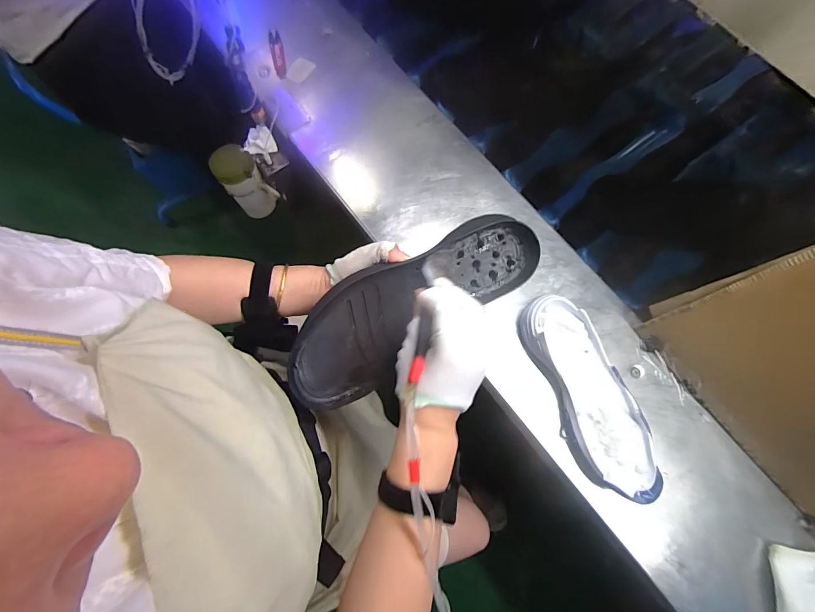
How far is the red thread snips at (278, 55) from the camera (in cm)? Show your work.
Edges: (272, 30), (282, 79)
Physical size ≈ 9.0 cm
Size in the image = √((282 - 272)² + (79 - 30)²) = 50 px
Focal length ≈ 380 px
Distance = focal length × physical size / size in the image = 380 × 9.0 / 50 = 68.4 cm
